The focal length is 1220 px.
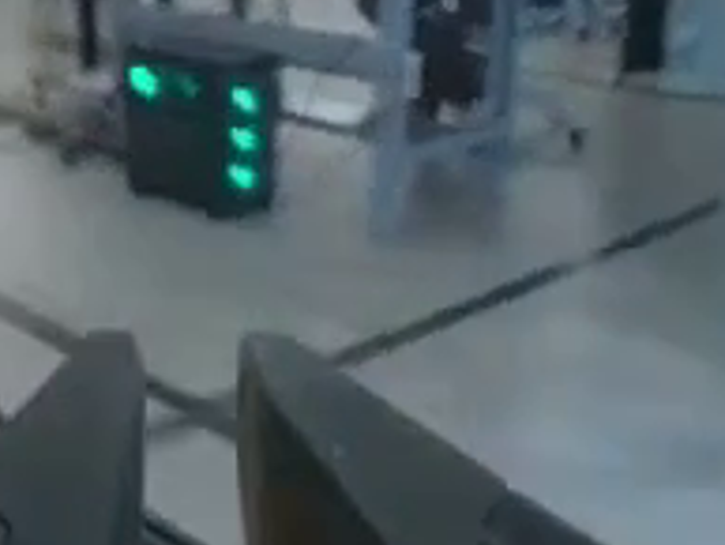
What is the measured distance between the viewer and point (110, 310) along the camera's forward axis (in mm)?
2955

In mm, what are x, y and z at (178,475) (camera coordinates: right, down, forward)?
(-347, 380, 2300)

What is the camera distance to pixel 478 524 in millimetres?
77

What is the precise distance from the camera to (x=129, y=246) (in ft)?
11.13

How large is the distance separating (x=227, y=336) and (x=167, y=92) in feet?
3.53

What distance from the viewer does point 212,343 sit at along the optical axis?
2829 mm

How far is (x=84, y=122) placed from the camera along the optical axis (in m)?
4.22

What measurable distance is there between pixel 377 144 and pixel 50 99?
4.877 feet

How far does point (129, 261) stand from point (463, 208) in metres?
1.13

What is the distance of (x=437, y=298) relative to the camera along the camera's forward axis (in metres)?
3.24

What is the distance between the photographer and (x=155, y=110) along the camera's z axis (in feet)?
12.16

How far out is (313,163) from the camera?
4.27 meters

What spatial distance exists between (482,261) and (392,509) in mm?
3437

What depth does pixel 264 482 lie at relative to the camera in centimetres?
9.5

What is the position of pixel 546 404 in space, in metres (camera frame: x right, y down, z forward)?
(0.367, 0.276, 2.789)

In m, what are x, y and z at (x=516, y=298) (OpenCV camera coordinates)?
(0.373, 0.064, 3.367)
